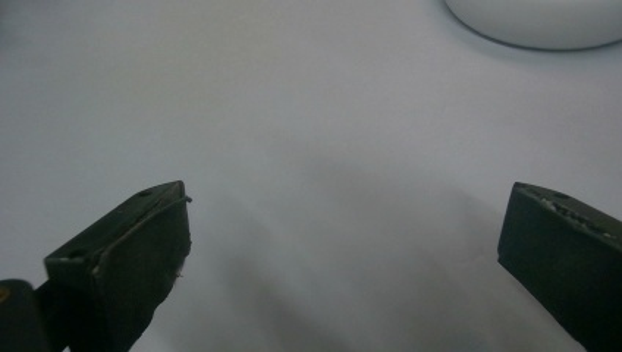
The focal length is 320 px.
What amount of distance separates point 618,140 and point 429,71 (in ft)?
0.283

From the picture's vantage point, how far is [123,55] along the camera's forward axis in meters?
0.210

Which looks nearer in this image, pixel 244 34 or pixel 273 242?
pixel 273 242

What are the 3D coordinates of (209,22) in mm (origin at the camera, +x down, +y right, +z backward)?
(-106, -70, -219)

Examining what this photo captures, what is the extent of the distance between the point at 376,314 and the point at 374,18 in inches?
6.86

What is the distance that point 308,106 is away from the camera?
0.544 feet

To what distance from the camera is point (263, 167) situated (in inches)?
5.81

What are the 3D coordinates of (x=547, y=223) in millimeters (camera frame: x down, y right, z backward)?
(11, 55, -73)

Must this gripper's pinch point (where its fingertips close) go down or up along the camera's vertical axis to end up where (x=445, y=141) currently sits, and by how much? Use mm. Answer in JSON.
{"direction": "up", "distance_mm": 22}

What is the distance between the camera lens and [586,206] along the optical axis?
7.2 cm

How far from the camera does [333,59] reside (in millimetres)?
184

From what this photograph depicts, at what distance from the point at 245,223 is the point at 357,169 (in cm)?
5.3

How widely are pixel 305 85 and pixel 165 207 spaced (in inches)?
4.62

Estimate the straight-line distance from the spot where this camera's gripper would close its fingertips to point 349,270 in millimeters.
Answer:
30

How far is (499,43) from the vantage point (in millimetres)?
174

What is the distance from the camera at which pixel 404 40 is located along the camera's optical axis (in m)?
0.186

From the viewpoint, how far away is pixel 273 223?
132 millimetres

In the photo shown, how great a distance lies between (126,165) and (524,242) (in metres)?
0.167

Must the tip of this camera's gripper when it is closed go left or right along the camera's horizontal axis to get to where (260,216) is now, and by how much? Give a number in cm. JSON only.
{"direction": "left", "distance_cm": 3.0}

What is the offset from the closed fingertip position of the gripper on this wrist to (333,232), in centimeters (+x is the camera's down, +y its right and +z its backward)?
(1.6, 0.0, -1.4)

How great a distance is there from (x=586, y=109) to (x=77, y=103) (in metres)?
0.269

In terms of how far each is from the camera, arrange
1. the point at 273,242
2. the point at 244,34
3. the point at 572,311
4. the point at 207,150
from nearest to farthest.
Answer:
the point at 572,311, the point at 273,242, the point at 207,150, the point at 244,34

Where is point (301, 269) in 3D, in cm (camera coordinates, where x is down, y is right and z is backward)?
(3.5, -0.3, -12.0)

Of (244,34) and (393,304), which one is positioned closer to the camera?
(393,304)

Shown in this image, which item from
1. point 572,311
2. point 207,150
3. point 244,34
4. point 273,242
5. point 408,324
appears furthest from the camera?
point 244,34

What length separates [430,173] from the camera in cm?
13.6

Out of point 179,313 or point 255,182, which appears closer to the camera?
point 179,313
